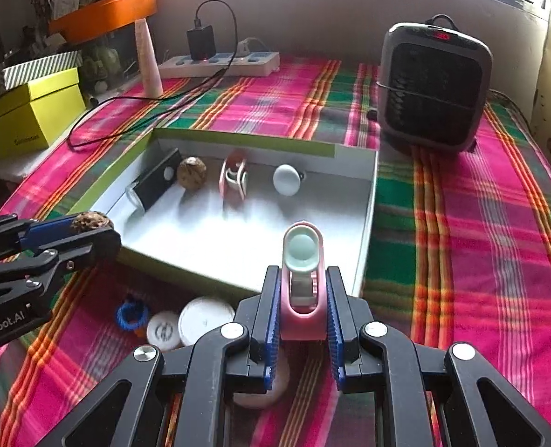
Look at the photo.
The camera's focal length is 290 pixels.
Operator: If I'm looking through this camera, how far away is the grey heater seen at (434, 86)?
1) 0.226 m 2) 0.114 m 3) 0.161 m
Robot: 1) 0.226 m
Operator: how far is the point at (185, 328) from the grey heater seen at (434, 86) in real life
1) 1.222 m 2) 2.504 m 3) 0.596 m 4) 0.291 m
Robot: 4) 0.291 m
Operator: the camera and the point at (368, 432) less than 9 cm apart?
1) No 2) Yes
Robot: 1) No
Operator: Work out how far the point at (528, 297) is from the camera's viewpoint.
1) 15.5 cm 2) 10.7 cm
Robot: 1) 15.5 cm
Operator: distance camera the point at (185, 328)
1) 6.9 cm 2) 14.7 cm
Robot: 2) 14.7 cm
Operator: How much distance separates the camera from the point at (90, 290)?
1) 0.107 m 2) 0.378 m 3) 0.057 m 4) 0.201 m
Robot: 4) 0.201 m
